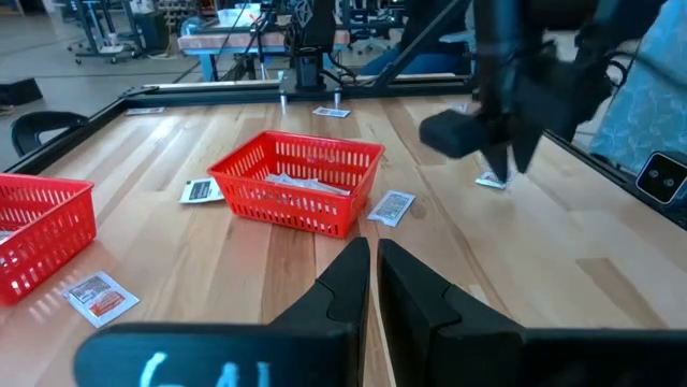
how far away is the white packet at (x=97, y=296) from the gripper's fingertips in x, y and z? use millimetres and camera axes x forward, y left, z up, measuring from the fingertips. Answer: (170, 213, -62)
